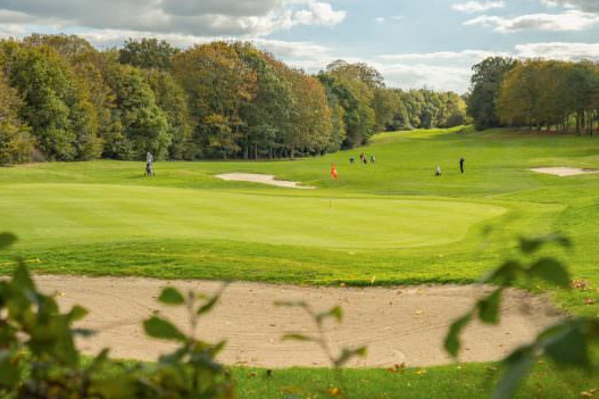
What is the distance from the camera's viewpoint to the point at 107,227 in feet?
66.4

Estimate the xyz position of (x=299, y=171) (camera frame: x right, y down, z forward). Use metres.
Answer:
(0.03, -2.62, 59.65)

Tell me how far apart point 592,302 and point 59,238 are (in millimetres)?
13844

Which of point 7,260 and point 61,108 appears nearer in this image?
point 7,260

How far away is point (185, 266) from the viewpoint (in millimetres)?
15973

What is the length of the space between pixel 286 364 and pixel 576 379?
14.7 ft

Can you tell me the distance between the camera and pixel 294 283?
1501 cm

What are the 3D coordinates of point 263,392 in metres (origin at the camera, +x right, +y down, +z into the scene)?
(-0.45, 2.44, 8.30)

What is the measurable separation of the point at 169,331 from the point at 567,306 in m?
12.5

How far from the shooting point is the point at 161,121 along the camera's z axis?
264 feet

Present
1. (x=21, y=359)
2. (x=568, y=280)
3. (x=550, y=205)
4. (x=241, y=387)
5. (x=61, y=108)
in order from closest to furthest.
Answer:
(x=568, y=280) < (x=21, y=359) < (x=241, y=387) < (x=550, y=205) < (x=61, y=108)

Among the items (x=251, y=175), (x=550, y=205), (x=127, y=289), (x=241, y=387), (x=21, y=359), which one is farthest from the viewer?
(x=251, y=175)

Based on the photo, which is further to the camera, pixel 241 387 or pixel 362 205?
pixel 362 205

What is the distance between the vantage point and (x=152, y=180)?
48506mm

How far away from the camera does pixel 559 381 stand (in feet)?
27.3

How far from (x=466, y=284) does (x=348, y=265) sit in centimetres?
306

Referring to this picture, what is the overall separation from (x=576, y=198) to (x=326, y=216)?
1694 centimetres

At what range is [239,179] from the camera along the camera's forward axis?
51860 mm

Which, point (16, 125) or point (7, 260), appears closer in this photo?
point (7, 260)

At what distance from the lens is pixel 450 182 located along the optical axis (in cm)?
4733

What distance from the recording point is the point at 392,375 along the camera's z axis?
927 cm

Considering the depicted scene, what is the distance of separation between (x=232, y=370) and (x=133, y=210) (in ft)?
49.3

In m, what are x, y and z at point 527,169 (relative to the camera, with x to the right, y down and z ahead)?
(19.45, -2.51, 54.02)
